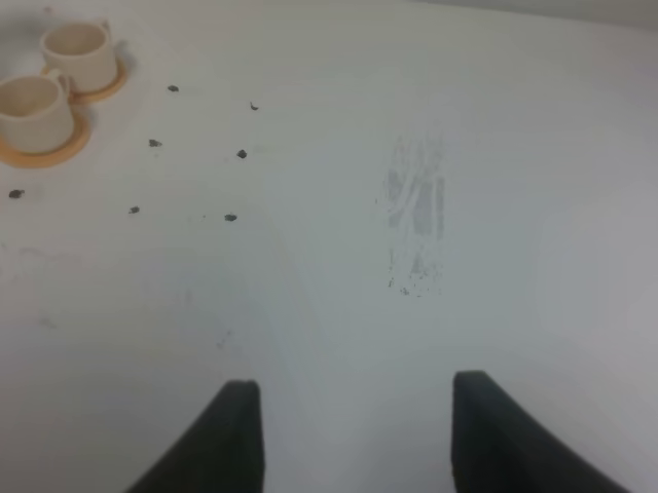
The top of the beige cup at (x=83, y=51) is 0.044 meters above the tabletop.
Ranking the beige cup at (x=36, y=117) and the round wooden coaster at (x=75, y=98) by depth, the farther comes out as the round wooden coaster.
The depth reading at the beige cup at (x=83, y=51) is 0.532 meters.
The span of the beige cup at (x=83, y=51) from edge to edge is 0.053 meters.
